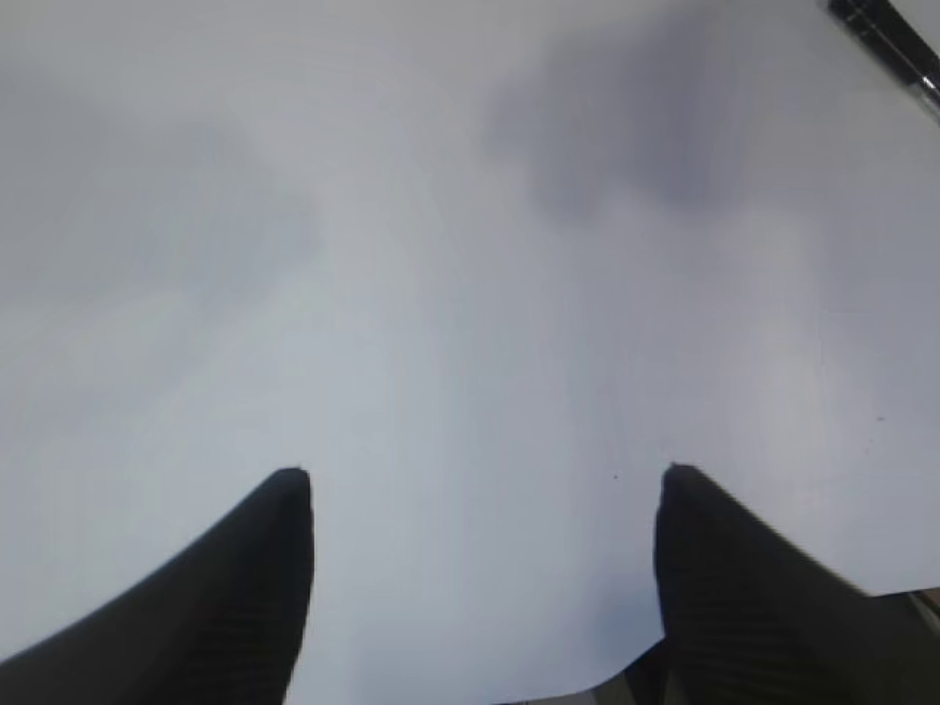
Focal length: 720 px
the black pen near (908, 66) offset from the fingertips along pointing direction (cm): 18
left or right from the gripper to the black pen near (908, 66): right
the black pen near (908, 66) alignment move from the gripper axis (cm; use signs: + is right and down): (16, -7)
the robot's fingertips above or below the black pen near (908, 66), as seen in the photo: below
